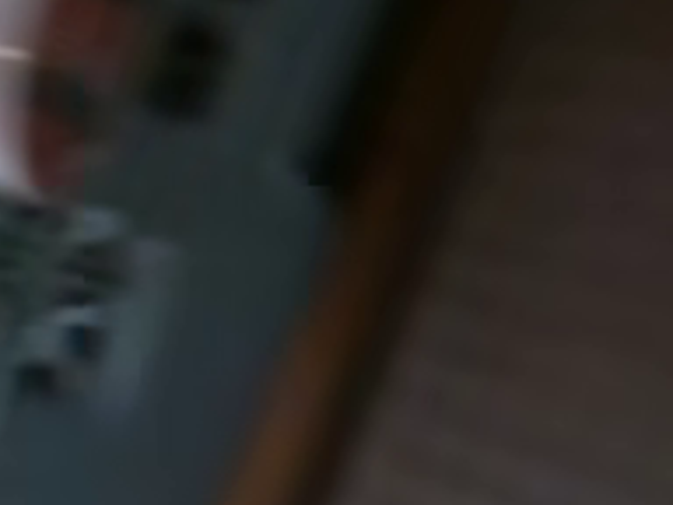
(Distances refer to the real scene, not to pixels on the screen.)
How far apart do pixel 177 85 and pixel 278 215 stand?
0.190 feet

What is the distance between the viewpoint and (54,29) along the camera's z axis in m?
0.365

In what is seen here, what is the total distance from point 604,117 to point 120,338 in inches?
6.46

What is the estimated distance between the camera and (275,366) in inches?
15.67

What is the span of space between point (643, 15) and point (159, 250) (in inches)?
6.45

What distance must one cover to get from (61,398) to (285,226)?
0.096 metres

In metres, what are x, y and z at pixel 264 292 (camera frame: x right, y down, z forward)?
(-0.025, 0.014, 0.388)

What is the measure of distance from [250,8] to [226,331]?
104 mm

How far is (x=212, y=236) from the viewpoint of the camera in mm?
367

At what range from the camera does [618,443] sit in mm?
312

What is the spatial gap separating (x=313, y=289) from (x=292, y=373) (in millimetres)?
30

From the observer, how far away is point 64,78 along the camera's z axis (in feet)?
1.224

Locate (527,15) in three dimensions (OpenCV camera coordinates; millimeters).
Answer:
(61, -76, 379)

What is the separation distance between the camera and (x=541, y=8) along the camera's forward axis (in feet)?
1.237

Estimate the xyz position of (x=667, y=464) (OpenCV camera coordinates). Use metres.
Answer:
(0.088, 0.057, 0.302)

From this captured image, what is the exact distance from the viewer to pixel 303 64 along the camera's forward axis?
1.234 feet

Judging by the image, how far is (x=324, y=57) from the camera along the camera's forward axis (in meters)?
0.381

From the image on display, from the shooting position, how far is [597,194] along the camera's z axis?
342 mm
